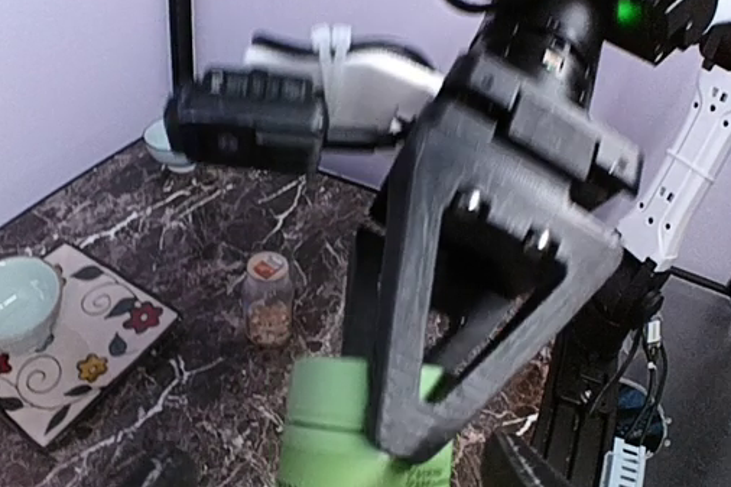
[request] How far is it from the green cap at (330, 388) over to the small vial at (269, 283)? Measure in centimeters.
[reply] Around 32.7 centimeters.
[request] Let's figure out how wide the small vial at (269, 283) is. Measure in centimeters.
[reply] Something like 4.7 centimeters.
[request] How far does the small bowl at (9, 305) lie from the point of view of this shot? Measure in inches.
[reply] Estimated at 17.3 inches.
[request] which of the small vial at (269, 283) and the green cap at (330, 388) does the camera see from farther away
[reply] the small vial
